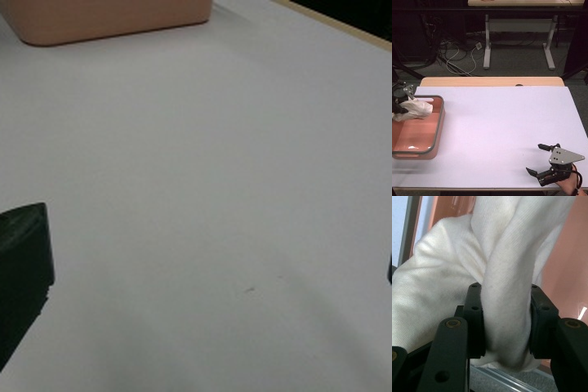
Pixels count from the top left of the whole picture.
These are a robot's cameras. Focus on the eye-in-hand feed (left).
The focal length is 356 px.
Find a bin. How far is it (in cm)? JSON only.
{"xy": [107, 17], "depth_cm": 39.1}
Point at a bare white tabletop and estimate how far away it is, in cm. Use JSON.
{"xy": [229, 164], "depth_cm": 25.8}
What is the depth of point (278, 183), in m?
0.24
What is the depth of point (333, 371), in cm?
15.6
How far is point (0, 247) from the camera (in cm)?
6.6
